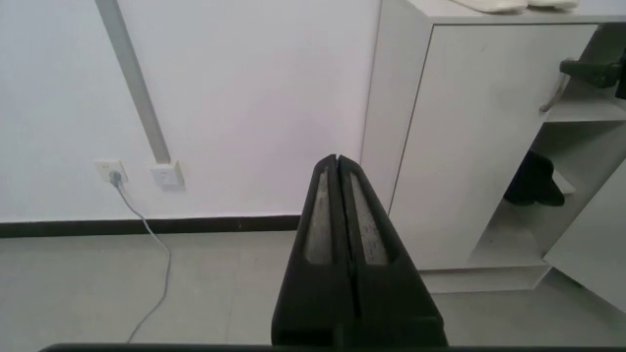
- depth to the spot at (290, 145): 0.827 m
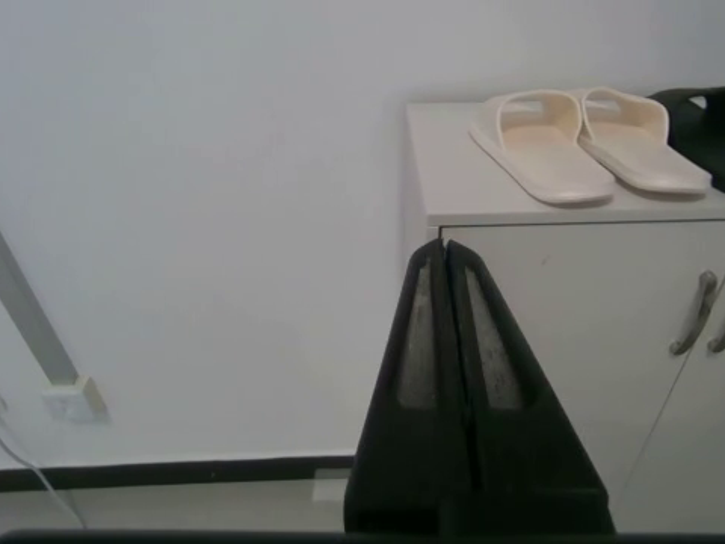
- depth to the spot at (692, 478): 0.531 m
